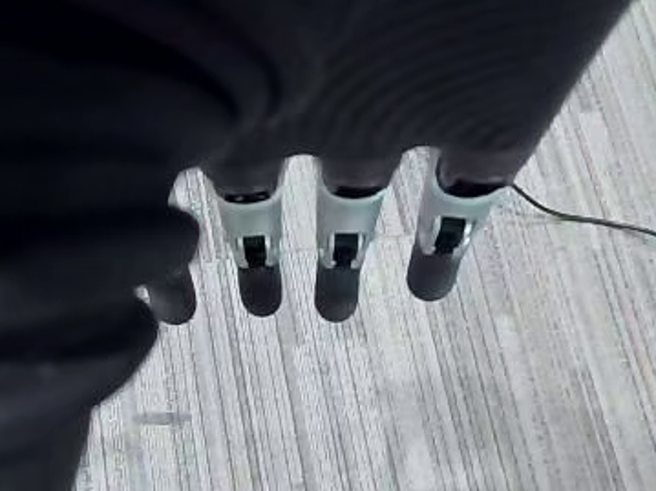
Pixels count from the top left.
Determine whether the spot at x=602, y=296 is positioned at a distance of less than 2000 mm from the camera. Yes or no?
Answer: Yes.
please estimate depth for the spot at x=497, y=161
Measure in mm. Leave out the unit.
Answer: 121
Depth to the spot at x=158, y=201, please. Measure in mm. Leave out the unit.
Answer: 69
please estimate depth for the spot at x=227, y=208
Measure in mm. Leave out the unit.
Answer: 165
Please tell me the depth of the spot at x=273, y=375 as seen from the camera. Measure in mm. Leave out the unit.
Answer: 615
